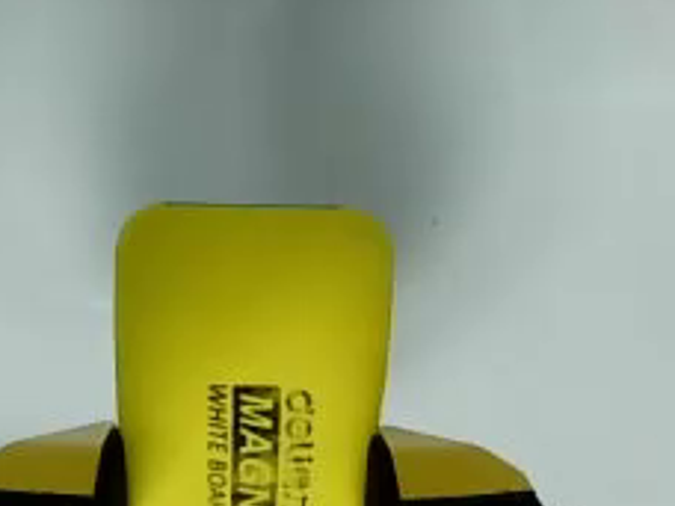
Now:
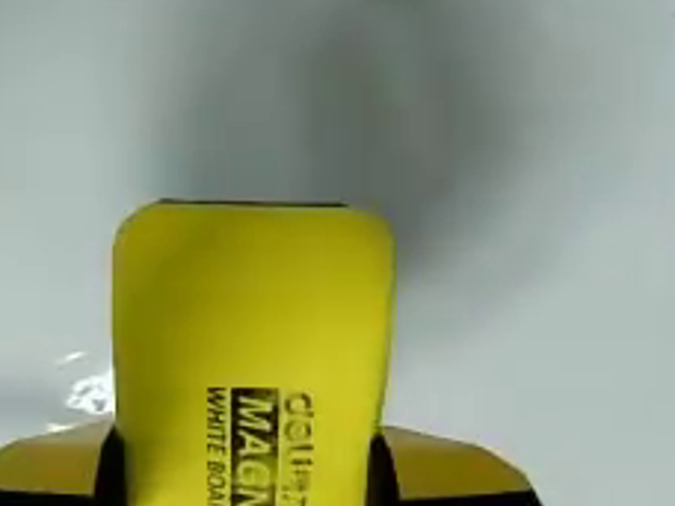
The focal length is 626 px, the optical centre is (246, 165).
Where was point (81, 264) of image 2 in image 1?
hidden
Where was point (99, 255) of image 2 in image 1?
hidden
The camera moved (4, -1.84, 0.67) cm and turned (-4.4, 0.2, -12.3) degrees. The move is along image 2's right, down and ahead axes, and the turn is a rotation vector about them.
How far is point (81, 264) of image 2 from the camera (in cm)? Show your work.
Match in image 1: hidden, so can't triangulate
Depth ≈ 17.3 cm
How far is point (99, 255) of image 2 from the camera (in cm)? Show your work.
Match in image 1: hidden, so can't triangulate
Depth ≈ 17.3 cm
